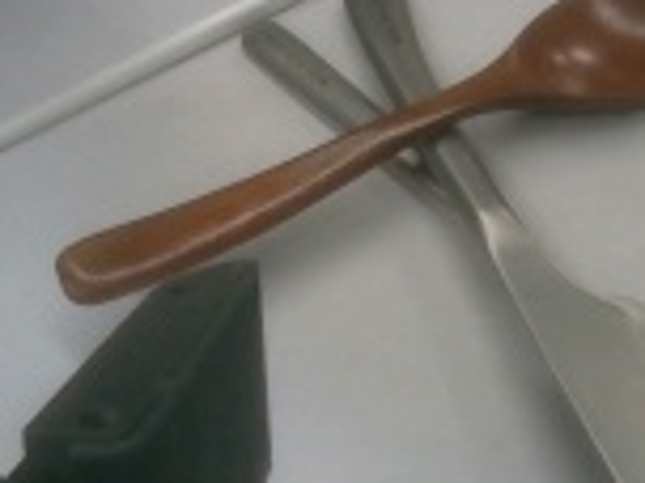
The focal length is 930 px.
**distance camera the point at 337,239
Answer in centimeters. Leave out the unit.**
22.8

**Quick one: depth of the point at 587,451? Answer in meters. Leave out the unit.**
0.183

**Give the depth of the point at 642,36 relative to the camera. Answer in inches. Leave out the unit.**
8.7

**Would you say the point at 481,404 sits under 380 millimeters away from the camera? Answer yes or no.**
Yes.

